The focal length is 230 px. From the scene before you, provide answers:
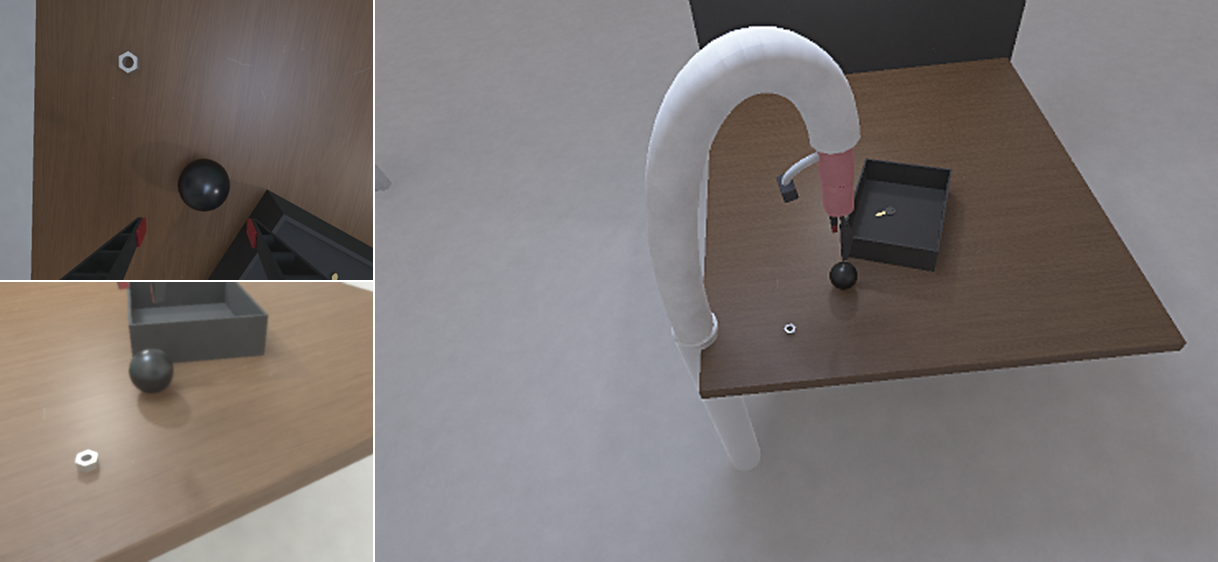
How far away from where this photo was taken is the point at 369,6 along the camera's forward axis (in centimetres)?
23.5

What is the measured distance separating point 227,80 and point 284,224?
18.7 cm

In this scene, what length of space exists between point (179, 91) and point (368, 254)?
0.270 meters

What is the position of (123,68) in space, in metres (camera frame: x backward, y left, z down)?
(-0.258, 0.067, -0.077)

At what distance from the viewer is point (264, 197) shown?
0.273m

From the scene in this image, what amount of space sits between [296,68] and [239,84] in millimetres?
64

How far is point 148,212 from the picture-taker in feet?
0.968

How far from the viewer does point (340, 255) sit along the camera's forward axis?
0.281 metres

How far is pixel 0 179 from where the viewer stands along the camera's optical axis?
1058 millimetres

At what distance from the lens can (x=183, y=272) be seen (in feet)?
1.003

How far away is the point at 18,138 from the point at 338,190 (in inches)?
45.51

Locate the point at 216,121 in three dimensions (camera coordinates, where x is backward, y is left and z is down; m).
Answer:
(-0.269, -0.035, -0.021)

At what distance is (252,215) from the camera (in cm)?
27.8

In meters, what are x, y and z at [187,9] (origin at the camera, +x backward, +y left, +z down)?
(-0.251, -0.002, -0.139)

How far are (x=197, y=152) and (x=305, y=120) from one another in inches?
5.04

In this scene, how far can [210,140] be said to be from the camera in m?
0.273

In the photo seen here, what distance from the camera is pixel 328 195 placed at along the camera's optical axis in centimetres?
27.2

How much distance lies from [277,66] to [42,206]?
0.331 metres
